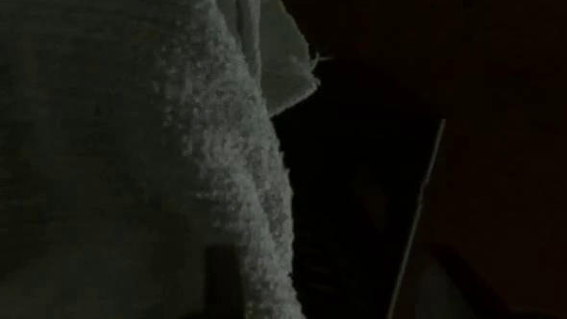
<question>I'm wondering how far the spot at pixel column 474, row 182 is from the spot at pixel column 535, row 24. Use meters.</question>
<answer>0.084 m</answer>
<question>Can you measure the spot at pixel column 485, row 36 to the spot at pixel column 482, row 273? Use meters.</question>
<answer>0.130 m</answer>
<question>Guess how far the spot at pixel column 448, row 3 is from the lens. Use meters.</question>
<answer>0.358 m</answer>
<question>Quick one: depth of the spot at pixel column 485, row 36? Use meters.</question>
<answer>0.365 m</answer>
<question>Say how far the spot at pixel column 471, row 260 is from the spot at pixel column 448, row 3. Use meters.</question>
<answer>0.140 m</answer>
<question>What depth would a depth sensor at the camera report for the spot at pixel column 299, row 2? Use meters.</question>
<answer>0.351 m</answer>
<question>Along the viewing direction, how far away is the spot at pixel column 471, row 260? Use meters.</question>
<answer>0.400 m</answer>
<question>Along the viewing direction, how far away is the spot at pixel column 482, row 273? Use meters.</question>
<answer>0.403 m</answer>
